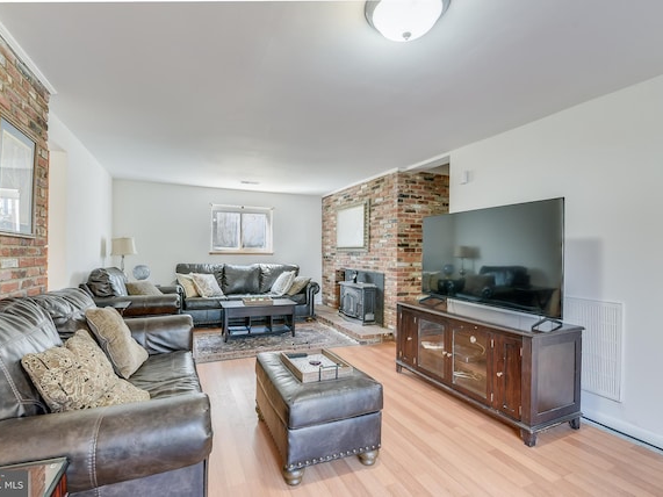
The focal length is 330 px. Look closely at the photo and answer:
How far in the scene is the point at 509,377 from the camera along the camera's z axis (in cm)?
226

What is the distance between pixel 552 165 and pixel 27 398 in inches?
139

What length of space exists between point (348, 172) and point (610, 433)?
12.2 ft

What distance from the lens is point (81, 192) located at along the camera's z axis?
11.3 feet

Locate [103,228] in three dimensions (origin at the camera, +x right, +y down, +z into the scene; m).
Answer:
(-3.29, -0.29, 4.61)

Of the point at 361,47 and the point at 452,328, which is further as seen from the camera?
the point at 452,328

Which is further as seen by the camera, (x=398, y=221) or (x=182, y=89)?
(x=398, y=221)

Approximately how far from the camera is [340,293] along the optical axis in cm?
563

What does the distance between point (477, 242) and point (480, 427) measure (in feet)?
4.62

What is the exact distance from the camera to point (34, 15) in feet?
4.98

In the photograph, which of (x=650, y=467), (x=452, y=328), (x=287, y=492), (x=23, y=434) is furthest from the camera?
(x=452, y=328)

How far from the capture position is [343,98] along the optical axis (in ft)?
7.80

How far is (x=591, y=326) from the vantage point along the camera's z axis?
2.49 m

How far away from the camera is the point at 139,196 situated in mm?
5441

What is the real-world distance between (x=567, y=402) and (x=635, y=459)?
1.31 ft

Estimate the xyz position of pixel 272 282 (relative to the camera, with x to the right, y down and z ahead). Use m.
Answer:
(-1.06, 0.61, 5.79)

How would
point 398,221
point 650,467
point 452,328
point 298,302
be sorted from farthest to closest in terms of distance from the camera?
1. point 298,302
2. point 398,221
3. point 452,328
4. point 650,467

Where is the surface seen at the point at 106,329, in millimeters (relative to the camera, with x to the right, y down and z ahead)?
(-1362, 487, 1929)

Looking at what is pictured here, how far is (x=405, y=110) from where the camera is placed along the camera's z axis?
2.60 meters

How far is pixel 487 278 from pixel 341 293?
2992mm

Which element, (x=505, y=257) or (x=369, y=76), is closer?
(x=369, y=76)

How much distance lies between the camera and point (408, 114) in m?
2.67

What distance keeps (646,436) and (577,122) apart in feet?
7.22
